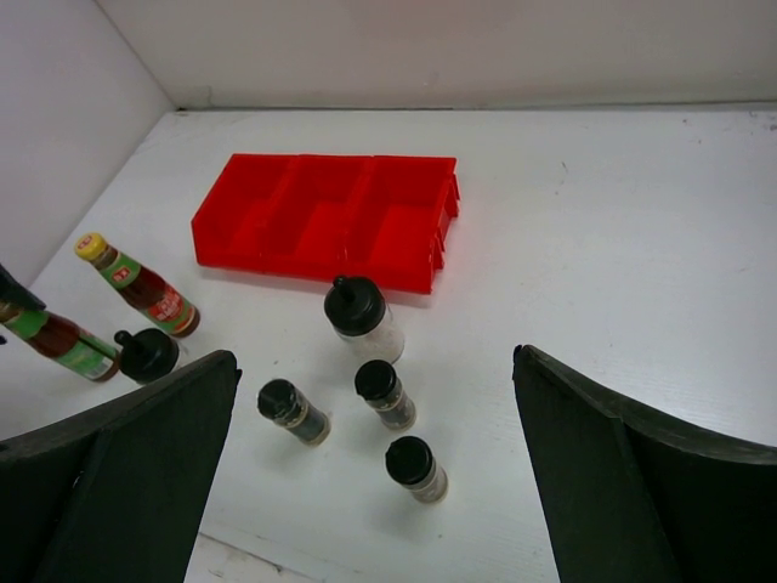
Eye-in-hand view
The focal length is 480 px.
sideways move to the white black-lidded jar located at x=357, y=310 ... 2.8 cm left
camera-to-white black-lidded jar located at x=357, y=310 distance ... 49.0 cm
